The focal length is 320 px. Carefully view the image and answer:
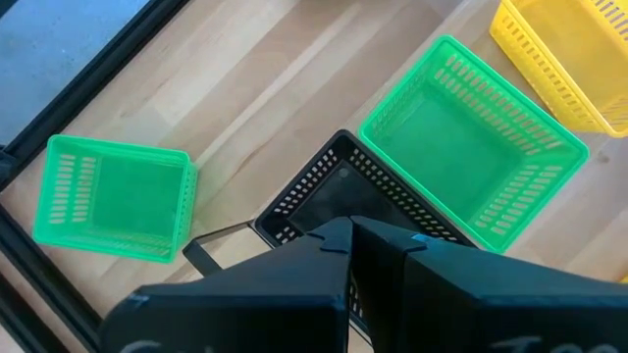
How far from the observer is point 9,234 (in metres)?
0.359

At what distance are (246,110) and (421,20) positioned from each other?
24.2cm

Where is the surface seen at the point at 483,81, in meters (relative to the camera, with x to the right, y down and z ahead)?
(0.155, -0.091, 0.294)

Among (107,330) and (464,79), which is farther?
(464,79)

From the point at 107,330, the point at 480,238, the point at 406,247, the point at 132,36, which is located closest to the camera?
the point at 107,330

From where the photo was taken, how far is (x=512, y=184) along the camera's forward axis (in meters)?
0.329

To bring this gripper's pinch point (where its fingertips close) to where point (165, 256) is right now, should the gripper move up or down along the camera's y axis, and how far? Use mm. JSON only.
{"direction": "down", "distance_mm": 58}

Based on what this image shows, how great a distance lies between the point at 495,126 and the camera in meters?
0.336

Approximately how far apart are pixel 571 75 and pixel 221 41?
1.314 ft

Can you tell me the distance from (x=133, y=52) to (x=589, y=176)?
56.7 centimetres

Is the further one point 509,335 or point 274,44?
point 274,44

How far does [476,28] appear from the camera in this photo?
383 mm

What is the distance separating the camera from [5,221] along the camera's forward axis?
361 millimetres

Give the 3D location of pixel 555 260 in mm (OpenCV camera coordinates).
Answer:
(290, 99, 382)

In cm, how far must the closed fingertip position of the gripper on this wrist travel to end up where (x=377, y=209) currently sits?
23.2

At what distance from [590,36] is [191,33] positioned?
0.452 m

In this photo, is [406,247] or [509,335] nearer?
[509,335]

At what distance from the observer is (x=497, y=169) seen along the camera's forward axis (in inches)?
13.76

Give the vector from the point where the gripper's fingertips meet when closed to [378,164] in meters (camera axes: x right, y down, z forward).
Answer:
(0.044, -0.032, 0.172)

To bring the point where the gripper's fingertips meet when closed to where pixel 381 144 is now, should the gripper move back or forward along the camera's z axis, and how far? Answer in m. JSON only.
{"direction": "forward", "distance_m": 0.248}

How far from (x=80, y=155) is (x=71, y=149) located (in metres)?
0.013

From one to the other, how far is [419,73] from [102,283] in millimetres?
421

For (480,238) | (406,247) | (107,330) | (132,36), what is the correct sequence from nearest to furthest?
(107,330)
(406,247)
(480,238)
(132,36)

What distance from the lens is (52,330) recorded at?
0.357 m

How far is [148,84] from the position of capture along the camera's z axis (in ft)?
1.239

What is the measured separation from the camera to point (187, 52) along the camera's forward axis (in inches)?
14.98

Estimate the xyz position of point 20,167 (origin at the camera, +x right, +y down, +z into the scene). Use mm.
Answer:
(-348, -14, 368)
